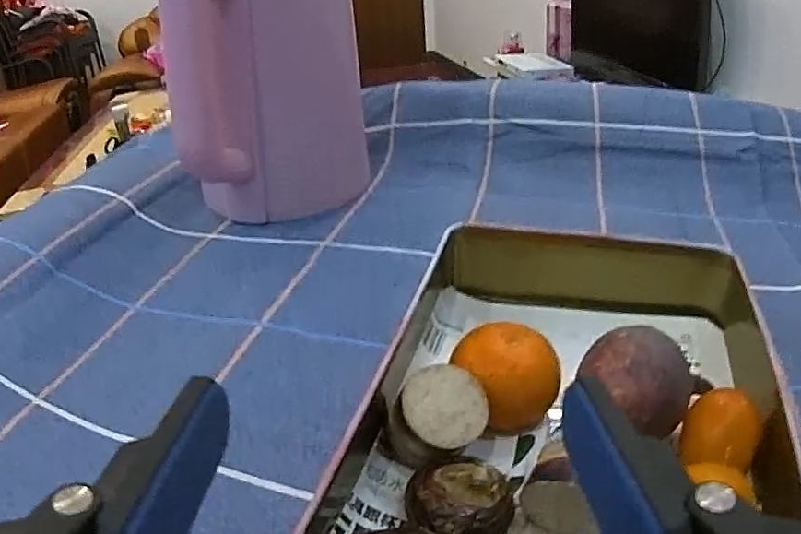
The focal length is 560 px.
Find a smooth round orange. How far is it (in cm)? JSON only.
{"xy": [508, 373], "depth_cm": 20.4}
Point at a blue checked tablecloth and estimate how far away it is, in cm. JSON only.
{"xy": [133, 309], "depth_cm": 30.6}
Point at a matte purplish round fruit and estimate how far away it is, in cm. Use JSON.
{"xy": [635, 378], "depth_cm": 18.2}
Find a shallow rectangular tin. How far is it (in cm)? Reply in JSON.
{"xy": [594, 244], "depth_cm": 26.8}
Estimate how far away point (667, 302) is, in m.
0.269
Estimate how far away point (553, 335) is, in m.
0.271
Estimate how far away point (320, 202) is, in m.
0.412
